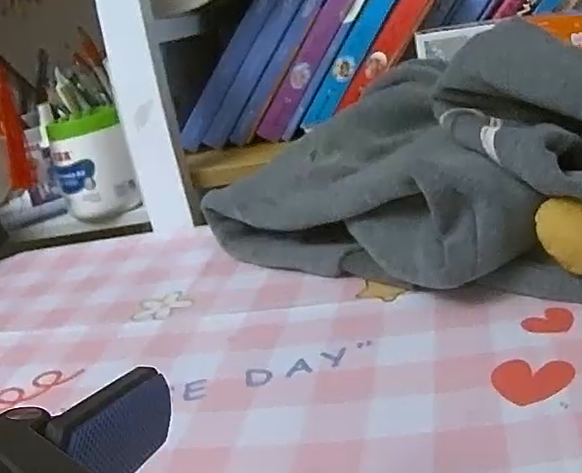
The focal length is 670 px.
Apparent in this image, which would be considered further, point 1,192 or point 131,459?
point 1,192

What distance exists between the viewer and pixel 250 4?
0.581 meters

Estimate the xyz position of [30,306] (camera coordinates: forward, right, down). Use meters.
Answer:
(0.462, -0.191, 0.051)

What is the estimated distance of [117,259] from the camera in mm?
516

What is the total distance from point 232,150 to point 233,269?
0.637ft

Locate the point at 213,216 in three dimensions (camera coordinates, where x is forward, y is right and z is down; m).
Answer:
(0.474, -0.055, -0.014)

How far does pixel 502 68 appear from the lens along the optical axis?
0.354 m

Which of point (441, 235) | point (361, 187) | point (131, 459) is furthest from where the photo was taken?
point (361, 187)

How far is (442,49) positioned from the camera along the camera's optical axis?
48.8cm

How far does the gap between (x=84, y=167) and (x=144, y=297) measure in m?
0.242

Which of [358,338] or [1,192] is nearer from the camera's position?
[358,338]

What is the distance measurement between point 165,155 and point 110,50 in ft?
0.319

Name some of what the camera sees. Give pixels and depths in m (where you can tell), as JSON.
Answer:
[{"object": "bookshelf", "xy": [479, 19]}, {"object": "crumpled grey garment", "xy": [479, 180], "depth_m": 0.314}, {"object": "pink checked desk mat", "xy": [228, 353], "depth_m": 0.337}]

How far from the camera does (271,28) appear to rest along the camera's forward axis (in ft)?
1.879

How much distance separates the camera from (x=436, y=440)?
23.4 cm

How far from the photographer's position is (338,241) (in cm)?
40.1

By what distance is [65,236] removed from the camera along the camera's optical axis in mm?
664

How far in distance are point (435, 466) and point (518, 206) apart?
140 mm
